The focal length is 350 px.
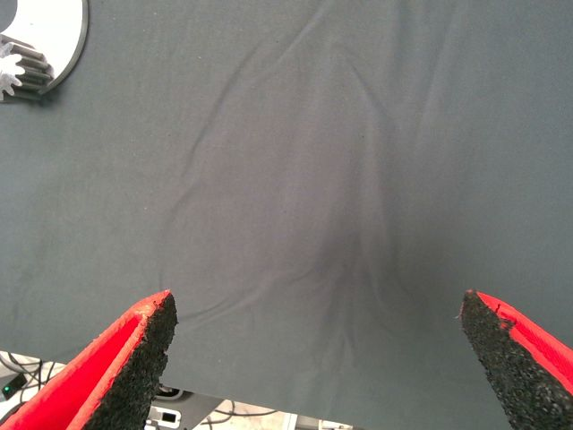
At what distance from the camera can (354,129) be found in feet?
0.854

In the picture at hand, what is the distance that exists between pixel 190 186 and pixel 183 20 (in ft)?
0.390

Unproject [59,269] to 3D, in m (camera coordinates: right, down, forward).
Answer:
(-0.189, 0.039, 0.281)

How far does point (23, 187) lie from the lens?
267mm

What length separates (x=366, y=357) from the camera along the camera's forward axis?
0.300 metres

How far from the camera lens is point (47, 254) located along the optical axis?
0.278 metres

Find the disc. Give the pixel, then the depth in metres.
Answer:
(58, 21), 0.239 metres

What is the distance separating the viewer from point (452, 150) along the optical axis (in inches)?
10.42

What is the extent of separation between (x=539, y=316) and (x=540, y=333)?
0.276 m

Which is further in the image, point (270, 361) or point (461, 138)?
point (270, 361)

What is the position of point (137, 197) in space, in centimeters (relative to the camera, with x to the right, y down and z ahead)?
(-11.9, -1.9, 26.9)

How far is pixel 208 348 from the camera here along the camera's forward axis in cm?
29.7

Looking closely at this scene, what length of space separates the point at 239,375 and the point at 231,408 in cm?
130.7

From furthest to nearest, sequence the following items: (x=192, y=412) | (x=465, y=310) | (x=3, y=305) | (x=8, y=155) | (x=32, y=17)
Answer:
(x=192, y=412) > (x=3, y=305) > (x=8, y=155) > (x=32, y=17) > (x=465, y=310)

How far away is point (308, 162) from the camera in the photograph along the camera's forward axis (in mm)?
265

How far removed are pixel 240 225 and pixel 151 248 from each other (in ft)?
0.245

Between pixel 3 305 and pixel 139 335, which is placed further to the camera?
pixel 3 305

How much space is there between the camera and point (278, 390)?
0.306m
